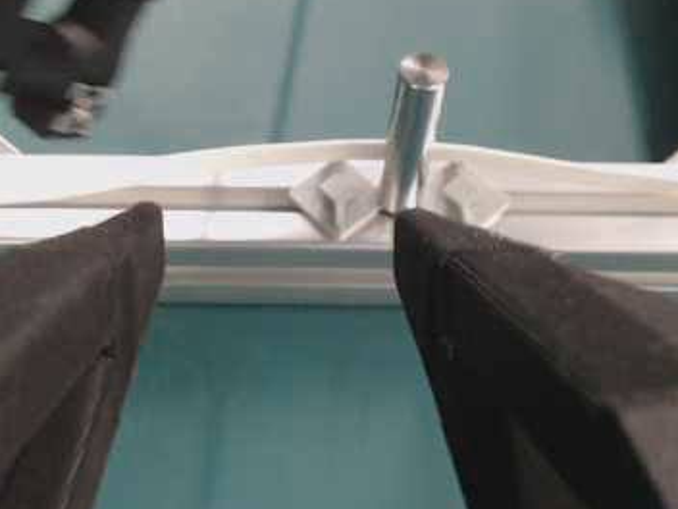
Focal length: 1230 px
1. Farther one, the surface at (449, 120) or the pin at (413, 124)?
the surface at (449, 120)
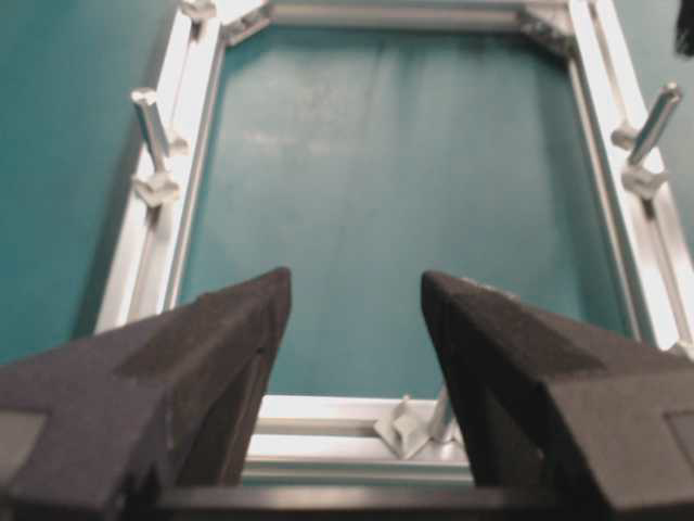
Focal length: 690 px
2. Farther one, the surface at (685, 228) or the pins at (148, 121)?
the surface at (685, 228)
